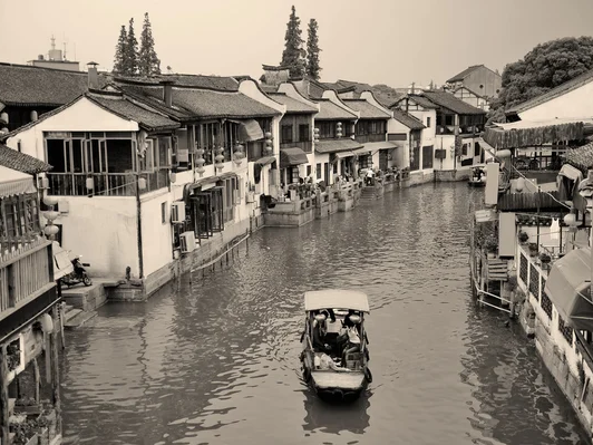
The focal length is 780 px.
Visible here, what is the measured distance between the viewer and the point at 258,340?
23.3m

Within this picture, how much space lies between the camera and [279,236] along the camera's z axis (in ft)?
136

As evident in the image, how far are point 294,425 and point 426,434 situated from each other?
2894mm

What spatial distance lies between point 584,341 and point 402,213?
35378 millimetres

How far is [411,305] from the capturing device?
89.5ft

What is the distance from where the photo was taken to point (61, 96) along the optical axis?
39.9 m

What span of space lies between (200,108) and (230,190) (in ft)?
14.9

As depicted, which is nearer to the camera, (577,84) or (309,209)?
(577,84)

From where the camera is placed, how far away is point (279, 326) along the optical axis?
24.8 m

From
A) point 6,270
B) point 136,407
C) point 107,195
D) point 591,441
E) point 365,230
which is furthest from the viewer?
point 365,230

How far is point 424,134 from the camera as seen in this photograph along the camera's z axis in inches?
2839

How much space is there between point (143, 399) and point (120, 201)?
10.2 metres

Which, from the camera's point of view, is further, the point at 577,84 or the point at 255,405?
the point at 577,84

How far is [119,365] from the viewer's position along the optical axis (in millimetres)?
21072

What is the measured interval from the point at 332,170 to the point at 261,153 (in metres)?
14.4

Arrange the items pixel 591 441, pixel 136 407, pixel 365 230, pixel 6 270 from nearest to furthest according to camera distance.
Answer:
1. pixel 6 270
2. pixel 591 441
3. pixel 136 407
4. pixel 365 230

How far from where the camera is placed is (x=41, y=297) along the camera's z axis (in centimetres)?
1385

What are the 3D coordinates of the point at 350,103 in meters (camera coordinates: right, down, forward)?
(4.63, -10.22, 66.58)

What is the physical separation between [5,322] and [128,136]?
1584cm

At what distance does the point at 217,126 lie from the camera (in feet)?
126

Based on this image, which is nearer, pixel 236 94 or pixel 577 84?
pixel 577 84

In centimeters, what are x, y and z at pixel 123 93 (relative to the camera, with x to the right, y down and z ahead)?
(-668, -498, 3003)

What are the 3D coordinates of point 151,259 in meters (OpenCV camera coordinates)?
(-5.30, 1.34, 28.39)
